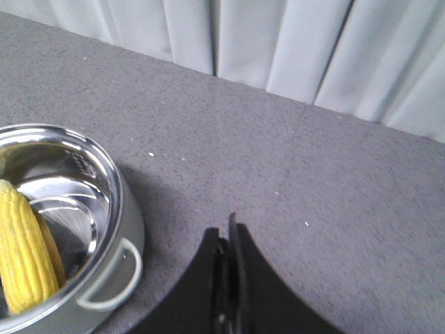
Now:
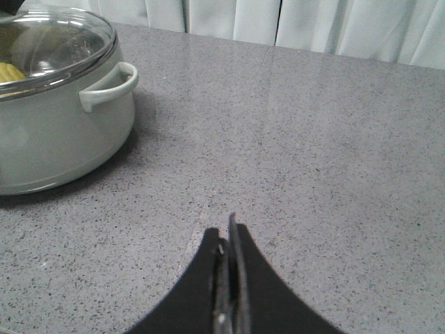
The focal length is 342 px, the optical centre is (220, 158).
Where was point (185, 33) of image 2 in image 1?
[214, 76]
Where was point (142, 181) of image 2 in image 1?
hidden
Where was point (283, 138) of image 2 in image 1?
[303, 274]
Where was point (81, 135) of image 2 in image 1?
[84, 321]
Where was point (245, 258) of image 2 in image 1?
on the gripper
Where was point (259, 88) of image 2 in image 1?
[286, 183]
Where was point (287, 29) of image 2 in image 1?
[330, 92]
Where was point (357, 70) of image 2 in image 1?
[405, 157]
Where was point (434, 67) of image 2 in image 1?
out of view
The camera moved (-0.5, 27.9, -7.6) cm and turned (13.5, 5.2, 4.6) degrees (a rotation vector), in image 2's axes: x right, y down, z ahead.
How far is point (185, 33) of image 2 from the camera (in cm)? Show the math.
In image 1: (214, 76)
Lens distortion: small
Without the rotation = (214, 76) rotated by (-13.5, -5.2, -4.6) degrees = (180, 160)
Shift in y = 160 − 33 = 127 px
Pixels from centre = 160 − 158 = 2 px
Depth = (focal length × move down − pixels from centre × move ahead) ÷ shift = (342 × 27.9 − 2 × (-7.6)) ÷ 127 = (9541.8 − (-15.2)) ÷ 127 = 9557 ÷ 127 = 75.3 cm
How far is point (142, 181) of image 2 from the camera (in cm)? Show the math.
In image 1: hidden, so can't triangulate
Depth by eye ≈ 41.8 cm
